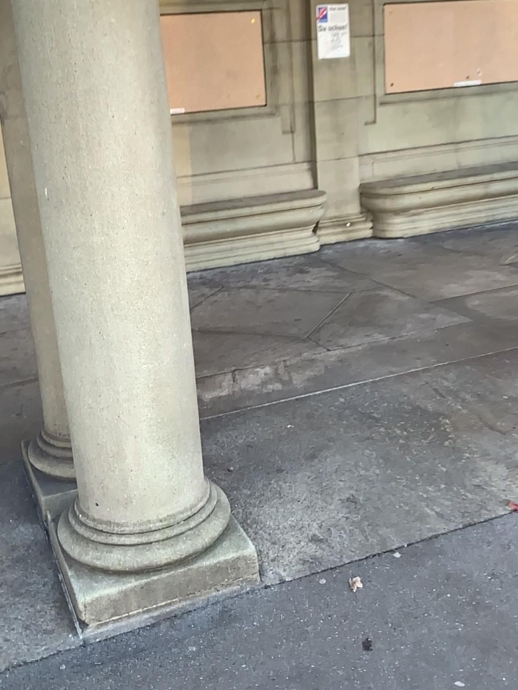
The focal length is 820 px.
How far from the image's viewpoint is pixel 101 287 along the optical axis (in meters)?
2.33

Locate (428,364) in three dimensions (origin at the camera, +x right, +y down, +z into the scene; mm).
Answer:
(874, 102, 4285)

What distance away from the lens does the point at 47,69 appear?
2.14 metres

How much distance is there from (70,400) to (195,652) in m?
0.81

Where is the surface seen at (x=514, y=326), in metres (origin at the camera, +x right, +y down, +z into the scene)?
(1.45, -0.11, 4.71)

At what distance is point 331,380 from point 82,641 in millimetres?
2063

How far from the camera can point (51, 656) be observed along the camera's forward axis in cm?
238

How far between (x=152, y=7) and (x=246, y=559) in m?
1.68

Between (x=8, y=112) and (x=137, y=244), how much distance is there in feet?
2.00

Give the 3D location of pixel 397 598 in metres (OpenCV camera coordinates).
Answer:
(0.42, 0.76, 2.54)

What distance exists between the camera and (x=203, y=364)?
447 cm

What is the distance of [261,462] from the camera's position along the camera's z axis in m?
3.41

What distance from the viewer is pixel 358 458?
11.1 ft

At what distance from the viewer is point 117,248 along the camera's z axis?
2.30 m

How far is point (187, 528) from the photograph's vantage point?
8.56ft

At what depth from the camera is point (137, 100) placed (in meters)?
2.21
